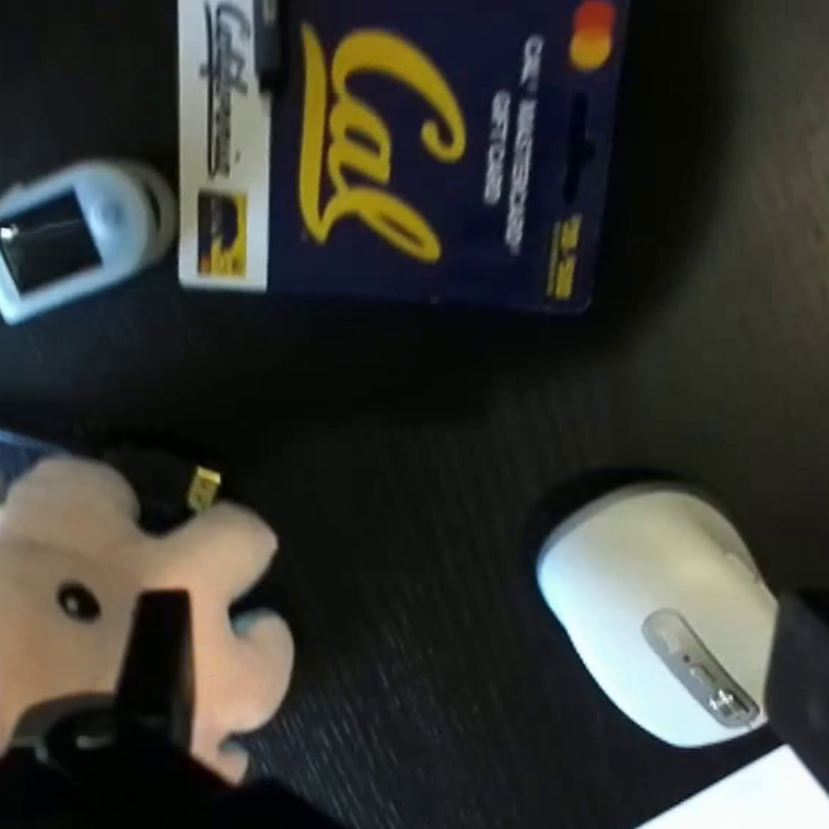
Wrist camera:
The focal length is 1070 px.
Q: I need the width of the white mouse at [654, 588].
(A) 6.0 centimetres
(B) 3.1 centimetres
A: A
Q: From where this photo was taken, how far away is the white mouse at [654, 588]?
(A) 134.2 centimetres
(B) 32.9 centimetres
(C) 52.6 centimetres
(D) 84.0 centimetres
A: B
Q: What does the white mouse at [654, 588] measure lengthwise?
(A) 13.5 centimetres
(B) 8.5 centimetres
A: B
